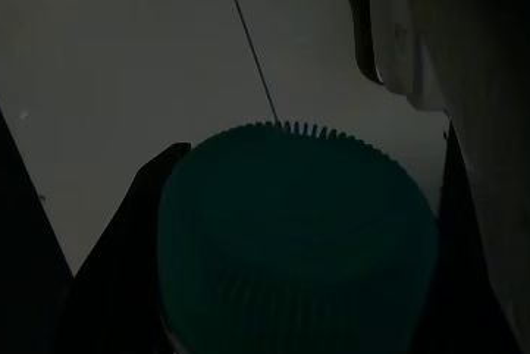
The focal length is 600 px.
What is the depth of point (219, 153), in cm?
7.5
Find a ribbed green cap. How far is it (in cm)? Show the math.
Pixel: (298, 246)
Edge pixels: (159, 258), (432, 270)
Size in pixels = √((432 − 159)² + (270 − 258)²) = 273 px
Actual size ≈ 3.1 cm
Distance = focal length × actual size ÷ size in pixels = 600 × 3.1 ÷ 273 = 6.8 cm
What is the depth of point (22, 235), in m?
0.734
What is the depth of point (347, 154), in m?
0.075
